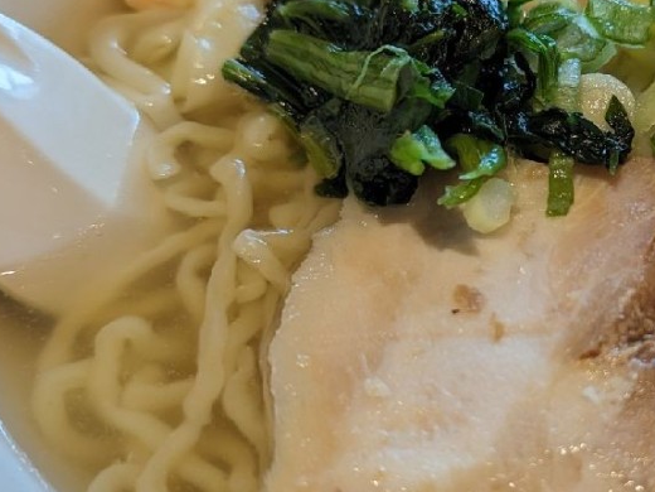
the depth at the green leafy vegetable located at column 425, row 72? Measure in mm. 271 mm
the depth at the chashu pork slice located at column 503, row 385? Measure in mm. 258 mm
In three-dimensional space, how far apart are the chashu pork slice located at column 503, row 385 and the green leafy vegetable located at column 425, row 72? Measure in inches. 2.1 in
